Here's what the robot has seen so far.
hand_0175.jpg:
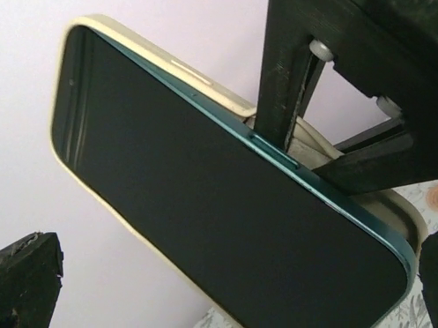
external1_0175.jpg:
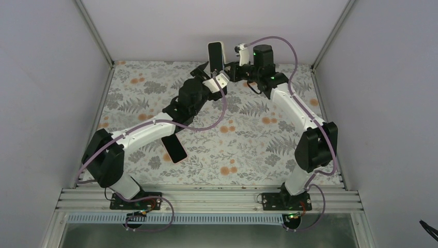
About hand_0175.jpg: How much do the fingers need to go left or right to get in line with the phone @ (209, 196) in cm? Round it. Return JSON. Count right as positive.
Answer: {"right_cm": -1}
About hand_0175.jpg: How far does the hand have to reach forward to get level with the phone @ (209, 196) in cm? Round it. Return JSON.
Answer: {"estimate_cm": 4}
